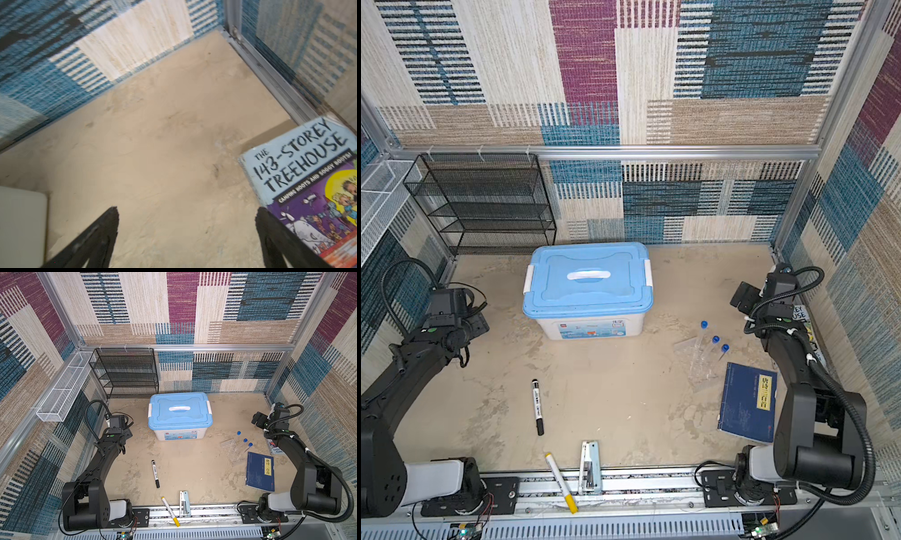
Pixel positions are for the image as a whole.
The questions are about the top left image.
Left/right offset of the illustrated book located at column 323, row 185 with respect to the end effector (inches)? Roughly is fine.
right by 6 inches
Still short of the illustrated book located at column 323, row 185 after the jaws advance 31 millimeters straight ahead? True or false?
true
